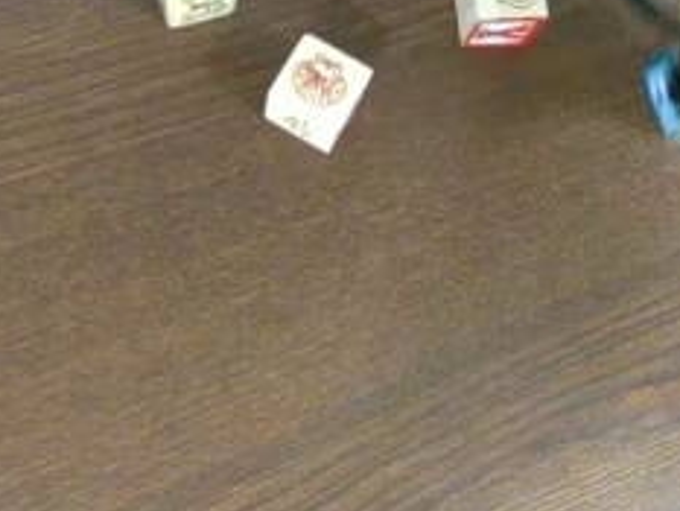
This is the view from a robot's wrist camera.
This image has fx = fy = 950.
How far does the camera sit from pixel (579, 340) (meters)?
0.379 m.

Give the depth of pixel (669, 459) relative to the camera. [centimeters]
37.5 cm.

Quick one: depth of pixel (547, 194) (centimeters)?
39.0 cm.

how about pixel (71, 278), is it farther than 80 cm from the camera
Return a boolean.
False

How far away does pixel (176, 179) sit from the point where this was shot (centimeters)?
37.1 cm.

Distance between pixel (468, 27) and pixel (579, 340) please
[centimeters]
13.3 cm.

